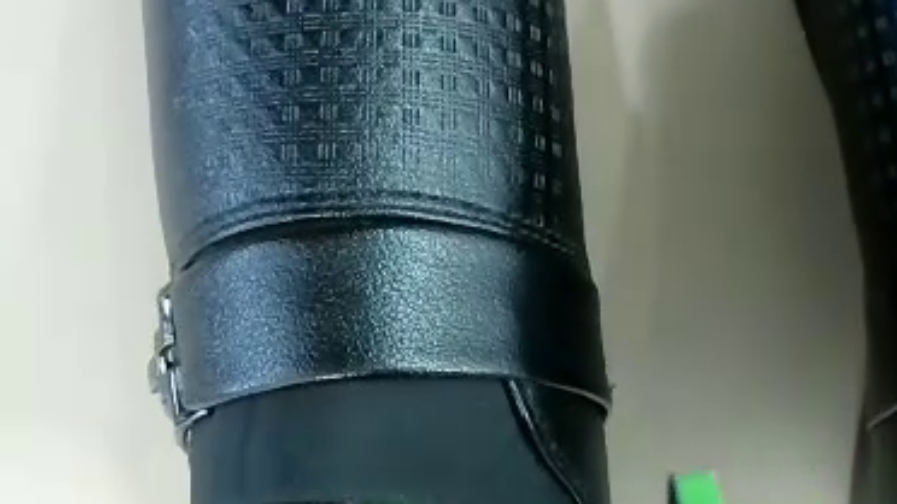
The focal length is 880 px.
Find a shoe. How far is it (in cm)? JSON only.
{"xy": [382, 305], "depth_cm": 12.1}
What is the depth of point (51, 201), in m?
0.204
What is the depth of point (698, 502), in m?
0.127
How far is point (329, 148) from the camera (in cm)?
12.5
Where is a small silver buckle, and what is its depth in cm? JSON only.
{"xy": [162, 365], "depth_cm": 13.6}
